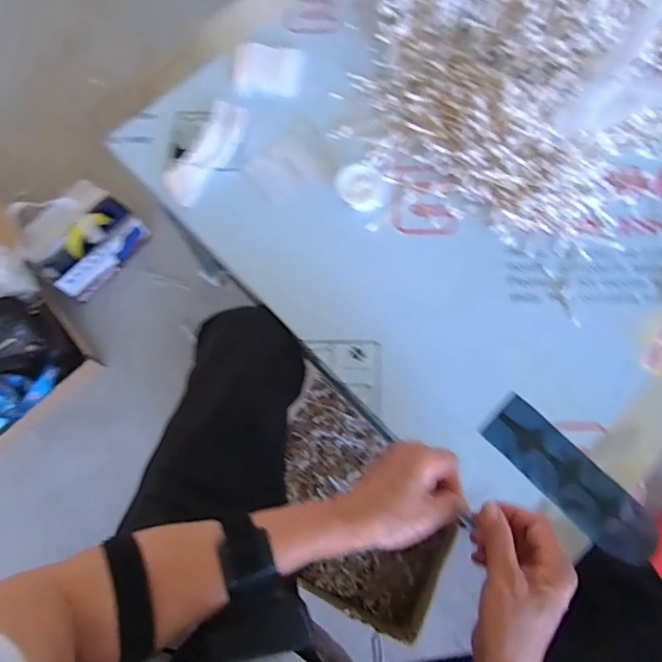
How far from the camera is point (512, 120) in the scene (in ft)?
1.861

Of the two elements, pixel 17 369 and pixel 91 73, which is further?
pixel 91 73

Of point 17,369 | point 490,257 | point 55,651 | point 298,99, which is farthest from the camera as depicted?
point 17,369

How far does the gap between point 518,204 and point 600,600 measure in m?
0.451

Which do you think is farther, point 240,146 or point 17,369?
point 17,369

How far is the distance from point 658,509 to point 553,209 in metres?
0.623

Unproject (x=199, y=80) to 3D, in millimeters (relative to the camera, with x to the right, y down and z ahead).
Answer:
(-170, -324, 670)

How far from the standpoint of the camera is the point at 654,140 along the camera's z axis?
62.0 centimetres

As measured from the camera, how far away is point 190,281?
107.5cm

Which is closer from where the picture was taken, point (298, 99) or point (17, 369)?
point (298, 99)

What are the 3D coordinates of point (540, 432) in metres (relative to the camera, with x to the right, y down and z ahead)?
(0.216, 0.105, 0.517)

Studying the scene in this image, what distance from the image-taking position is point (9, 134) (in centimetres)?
140.4

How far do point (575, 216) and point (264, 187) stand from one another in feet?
1.205

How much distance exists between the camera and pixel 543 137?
1.906ft

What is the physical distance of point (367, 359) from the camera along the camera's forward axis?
0.553m

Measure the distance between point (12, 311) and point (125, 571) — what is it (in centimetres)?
75.4

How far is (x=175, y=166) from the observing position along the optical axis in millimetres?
628

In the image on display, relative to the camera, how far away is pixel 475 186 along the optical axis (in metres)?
0.591

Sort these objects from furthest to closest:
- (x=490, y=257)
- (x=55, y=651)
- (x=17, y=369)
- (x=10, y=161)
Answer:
(x=10, y=161) → (x=17, y=369) → (x=490, y=257) → (x=55, y=651)

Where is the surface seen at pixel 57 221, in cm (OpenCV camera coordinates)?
(-56.3, -22.3, 106.0)

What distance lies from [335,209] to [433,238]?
123mm

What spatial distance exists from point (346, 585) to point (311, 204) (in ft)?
1.953

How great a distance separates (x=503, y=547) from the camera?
14.14 inches
